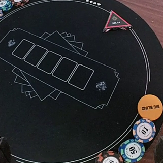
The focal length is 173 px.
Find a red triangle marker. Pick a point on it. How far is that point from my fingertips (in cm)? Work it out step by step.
Where the fingertips would meet: pixel (84, 150), depth ≈ 9.2 cm
Red triangle marker: pixel (115, 22), depth ≈ 38.0 cm
Ahead = object depth − fingertip depth = 38.0 − 9.2 = 28.8 cm
Right of the fingertips ≈ 7.3 cm
Down from the fingertips ≈ -13.7 cm
Straight-line distance = √(ahead² + right² + down²) = √(28.8² + 7.3² + (-13.7)²) = 32.7 cm
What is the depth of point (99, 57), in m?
0.344
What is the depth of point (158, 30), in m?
0.382
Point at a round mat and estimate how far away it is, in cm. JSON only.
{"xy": [69, 116], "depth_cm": 28.3}
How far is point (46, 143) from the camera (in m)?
0.258
